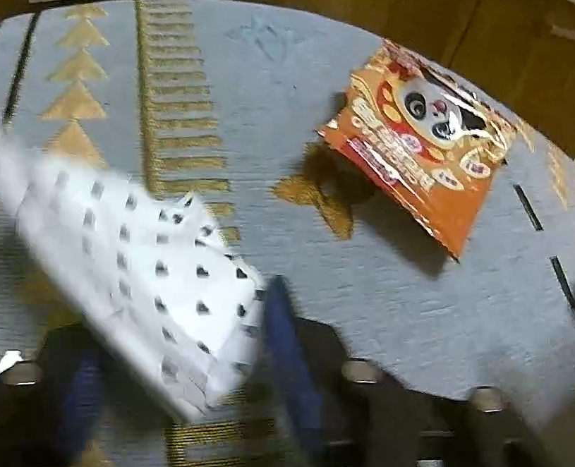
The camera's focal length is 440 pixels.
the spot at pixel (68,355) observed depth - 3.2 inches.
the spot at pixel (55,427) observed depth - 2.5 inches.
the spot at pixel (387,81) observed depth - 7.2 inches.
